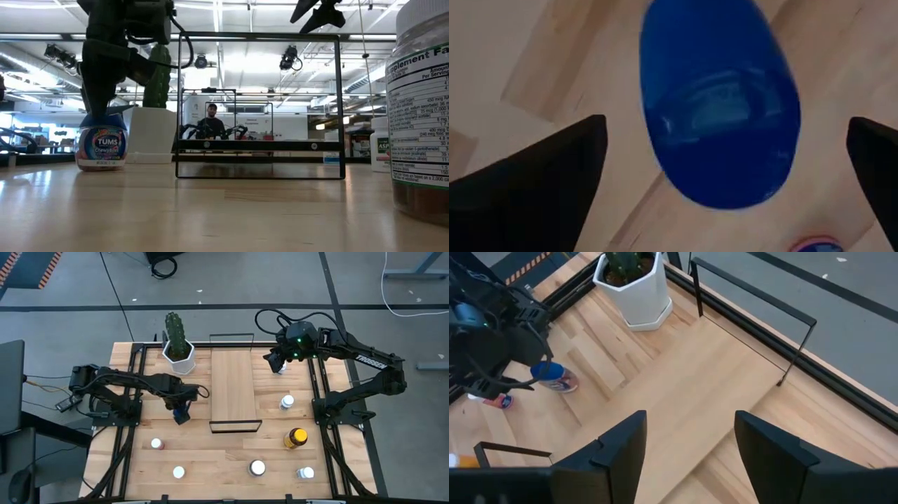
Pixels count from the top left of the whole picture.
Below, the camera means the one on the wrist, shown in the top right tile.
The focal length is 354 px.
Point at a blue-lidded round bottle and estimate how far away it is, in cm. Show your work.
Position in the image: (719, 108)
Opposite edges: (644, 114), (789, 69)
Span in the image = sqrt((789 - 644)^2 + (114 - 69)^2) = 152 px
True span: about 3.8 cm
Distance from the camera = focal length * true span / span in the image = 354 * 3.8 / 152 = 8.8 cm
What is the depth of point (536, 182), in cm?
6.7
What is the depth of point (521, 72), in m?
0.175
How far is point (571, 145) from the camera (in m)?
0.082
